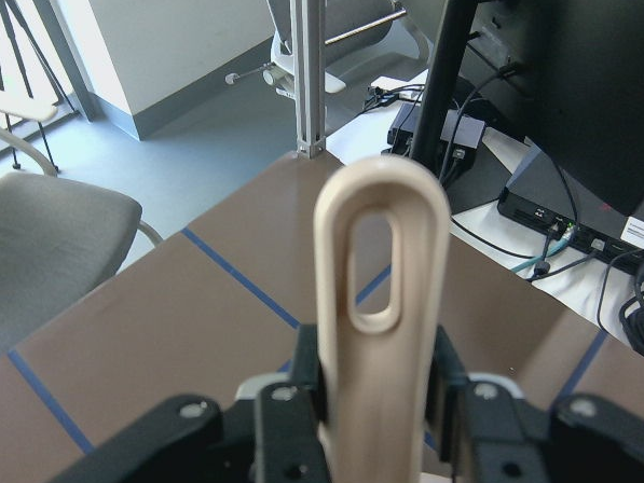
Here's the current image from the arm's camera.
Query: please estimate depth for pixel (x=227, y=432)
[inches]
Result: Pixel (x=227, y=432) sits about 4.2 in away.
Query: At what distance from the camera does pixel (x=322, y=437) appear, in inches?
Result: 5.8 in.
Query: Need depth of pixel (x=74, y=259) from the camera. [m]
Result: That's 1.147 m.
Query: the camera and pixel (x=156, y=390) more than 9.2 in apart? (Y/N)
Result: Y
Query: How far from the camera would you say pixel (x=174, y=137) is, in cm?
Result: It's about 221.5 cm away.
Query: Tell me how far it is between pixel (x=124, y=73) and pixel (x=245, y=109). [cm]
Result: That's roughly 56.7 cm.
